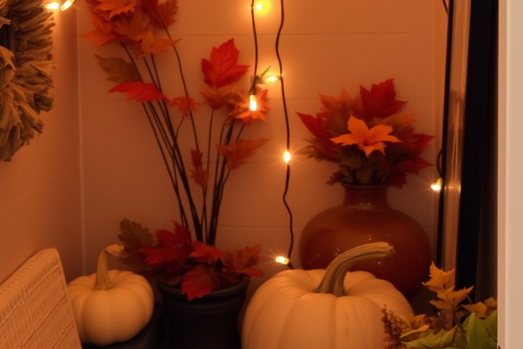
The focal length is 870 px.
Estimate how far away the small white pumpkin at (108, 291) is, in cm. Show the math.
Endpoints: (77, 332), (147, 281)
Real span ≈ 23.0 cm
Apparent span = √((147 − 77)² + (332 − 281)²) = 87 px
Distance = focal length × real span / apparent span = 870 × 23.0 / 87 = 230.0 cm
